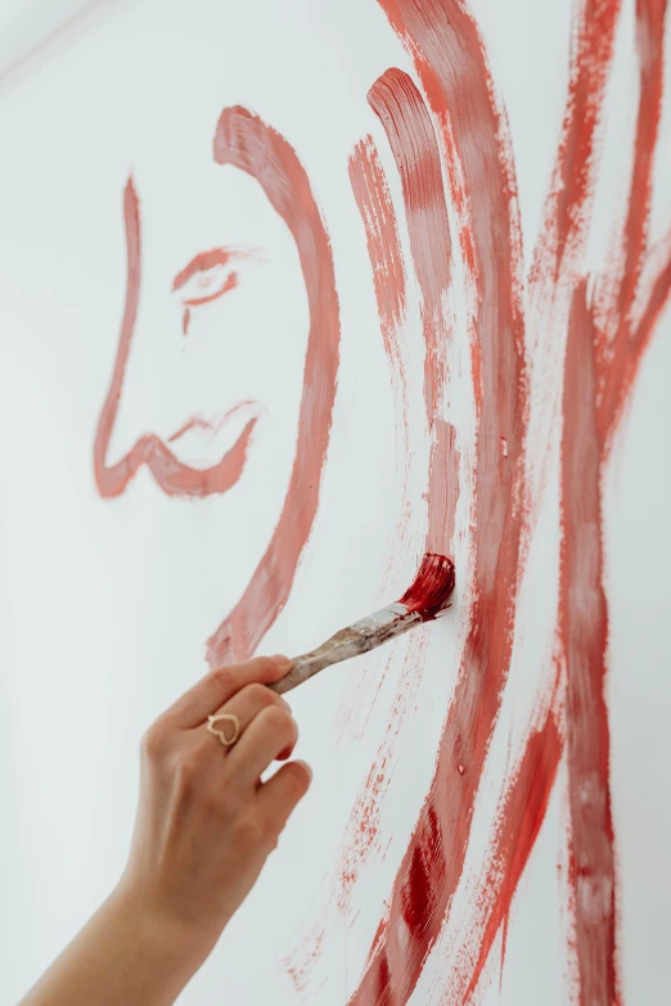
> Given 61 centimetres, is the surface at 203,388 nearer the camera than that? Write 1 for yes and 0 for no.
0
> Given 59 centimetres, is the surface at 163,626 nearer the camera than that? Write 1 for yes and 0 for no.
0
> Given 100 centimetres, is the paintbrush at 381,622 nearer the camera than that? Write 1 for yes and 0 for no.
1
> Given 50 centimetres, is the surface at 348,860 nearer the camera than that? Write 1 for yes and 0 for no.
0
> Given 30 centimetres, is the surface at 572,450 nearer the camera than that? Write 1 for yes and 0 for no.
0
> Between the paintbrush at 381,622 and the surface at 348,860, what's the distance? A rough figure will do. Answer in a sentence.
The paintbrush at 381,622 and the surface at 348,860 sit about 0.15 metres from each other.
